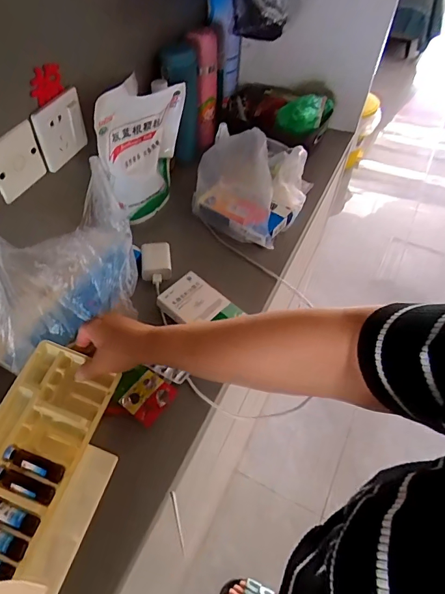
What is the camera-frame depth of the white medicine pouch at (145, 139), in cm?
66.5
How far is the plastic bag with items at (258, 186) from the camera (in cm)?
68.2
